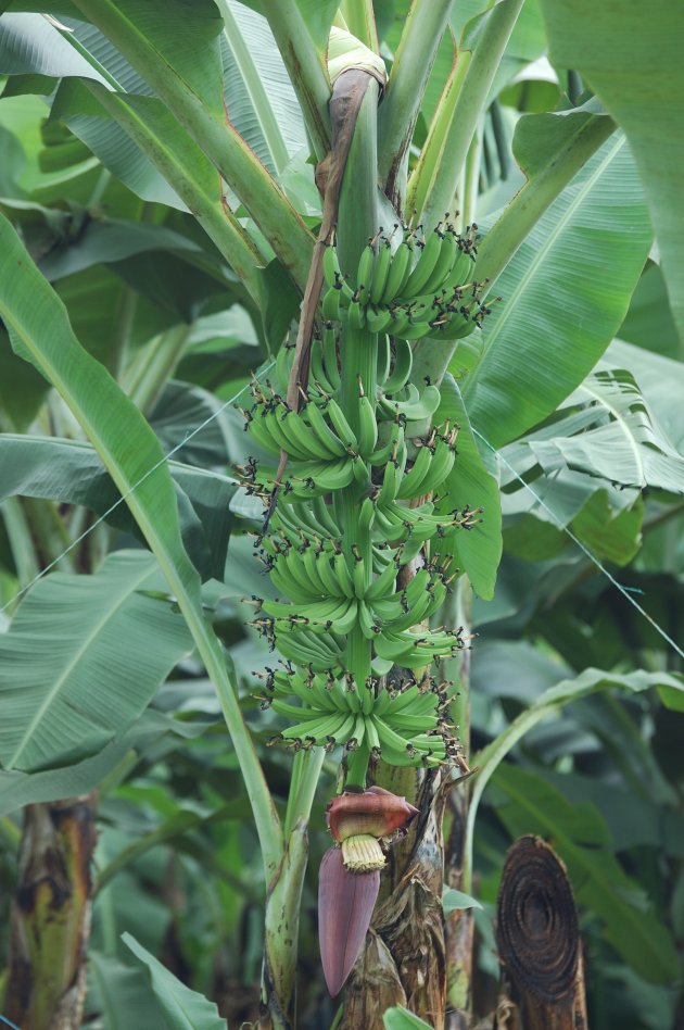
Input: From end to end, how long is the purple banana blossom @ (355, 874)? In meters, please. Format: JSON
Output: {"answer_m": 0.32}
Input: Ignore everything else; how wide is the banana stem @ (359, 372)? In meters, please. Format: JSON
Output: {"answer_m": 0.05}
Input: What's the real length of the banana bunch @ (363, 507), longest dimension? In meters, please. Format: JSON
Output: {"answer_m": 0.87}
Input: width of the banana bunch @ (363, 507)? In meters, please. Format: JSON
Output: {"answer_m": 0.38}
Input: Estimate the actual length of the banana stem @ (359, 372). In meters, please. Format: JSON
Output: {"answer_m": 1.14}
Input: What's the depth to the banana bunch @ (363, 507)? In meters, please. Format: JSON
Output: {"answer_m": 2.42}
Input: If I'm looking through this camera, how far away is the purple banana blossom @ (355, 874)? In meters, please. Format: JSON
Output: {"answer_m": 2.33}
